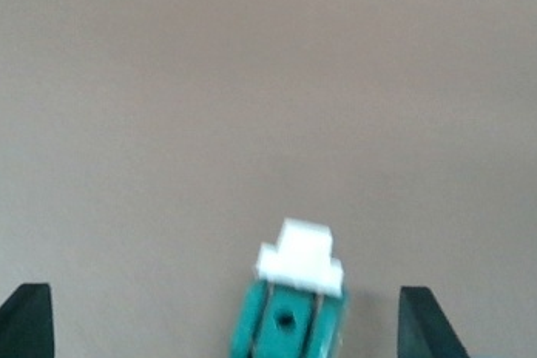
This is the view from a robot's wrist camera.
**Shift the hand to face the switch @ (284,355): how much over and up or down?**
right by 19 mm / down by 53 mm

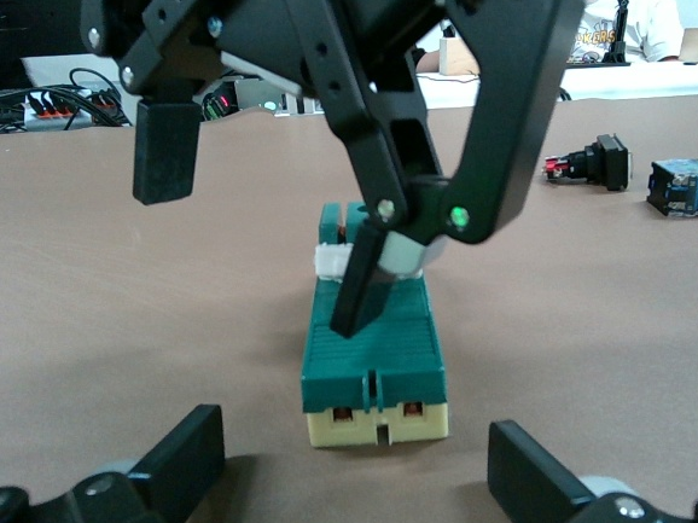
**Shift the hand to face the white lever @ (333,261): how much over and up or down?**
left by 9 mm / up by 60 mm

